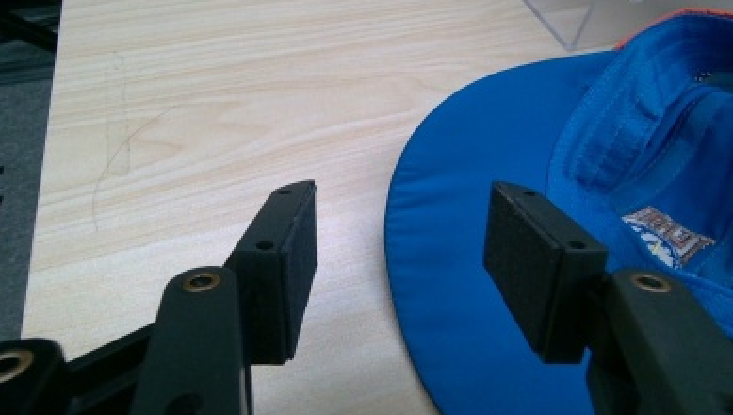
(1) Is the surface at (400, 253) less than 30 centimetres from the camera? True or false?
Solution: true
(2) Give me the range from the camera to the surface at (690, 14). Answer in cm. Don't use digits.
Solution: seventeen centimetres
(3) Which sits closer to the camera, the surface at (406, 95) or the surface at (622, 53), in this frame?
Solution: the surface at (622, 53)
